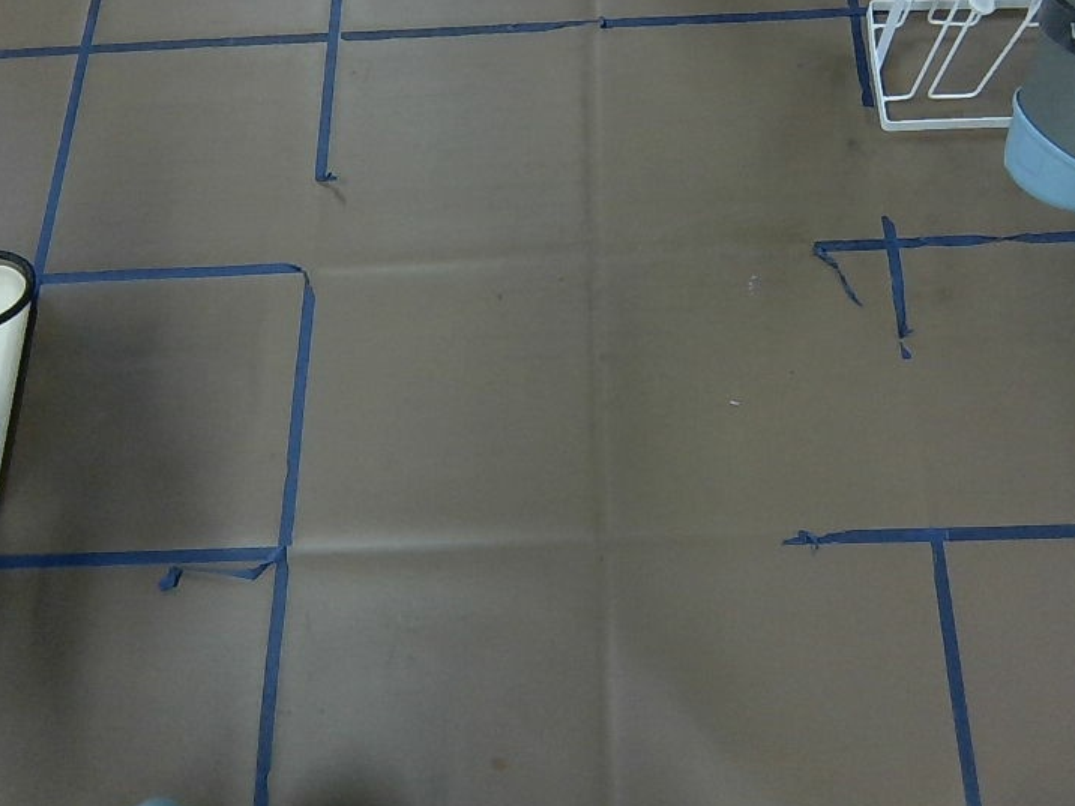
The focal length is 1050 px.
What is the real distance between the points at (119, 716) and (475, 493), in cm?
29.7
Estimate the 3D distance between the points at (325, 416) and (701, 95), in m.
0.430
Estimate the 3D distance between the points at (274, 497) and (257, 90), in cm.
38.4
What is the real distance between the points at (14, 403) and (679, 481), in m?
0.543
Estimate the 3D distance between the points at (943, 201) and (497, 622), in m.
0.501
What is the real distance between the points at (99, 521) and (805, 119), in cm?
67.2
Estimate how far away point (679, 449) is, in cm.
81.4
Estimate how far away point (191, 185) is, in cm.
93.8
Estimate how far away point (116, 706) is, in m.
0.757
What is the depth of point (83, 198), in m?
0.938
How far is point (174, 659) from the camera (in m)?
0.769
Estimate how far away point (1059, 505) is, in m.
0.779
